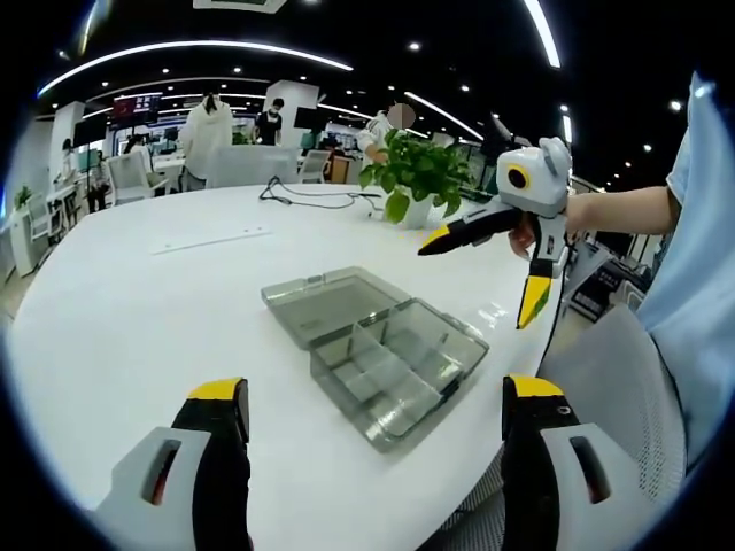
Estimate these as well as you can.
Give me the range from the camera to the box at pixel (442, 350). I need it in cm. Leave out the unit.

28.6

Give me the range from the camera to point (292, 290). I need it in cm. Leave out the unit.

30.3

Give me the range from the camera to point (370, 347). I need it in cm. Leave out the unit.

22.4

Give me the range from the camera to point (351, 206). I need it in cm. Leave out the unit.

86.8

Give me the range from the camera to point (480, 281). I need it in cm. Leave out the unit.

51.0

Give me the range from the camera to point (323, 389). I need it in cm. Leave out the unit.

21.5

